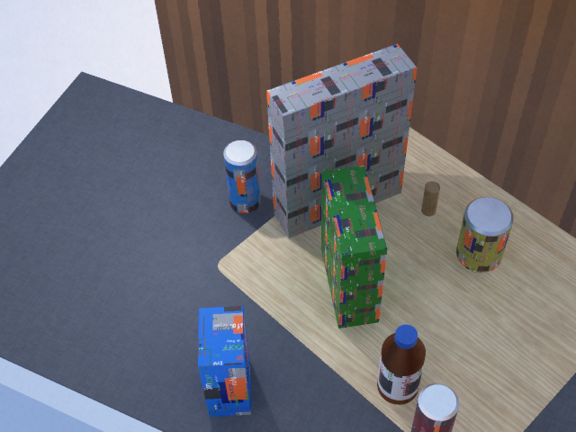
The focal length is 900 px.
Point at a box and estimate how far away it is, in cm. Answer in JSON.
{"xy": [339, 131], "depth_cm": 132.6}
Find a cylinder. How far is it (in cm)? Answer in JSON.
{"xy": [430, 198], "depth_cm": 146.2}
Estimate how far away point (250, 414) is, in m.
1.296
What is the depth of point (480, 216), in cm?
136.2
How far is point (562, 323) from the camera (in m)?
1.374
